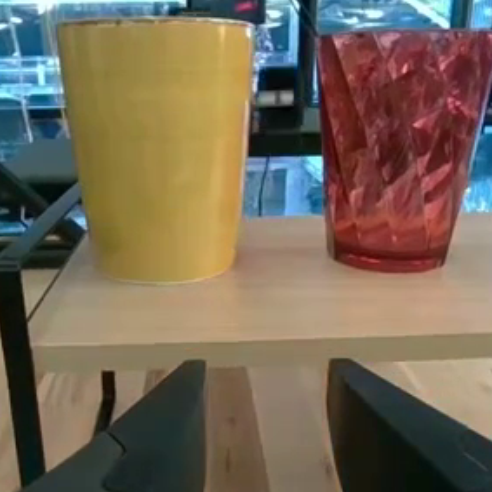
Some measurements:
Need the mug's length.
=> approximately 0.118 meters
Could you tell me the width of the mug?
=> approximately 0.081 meters
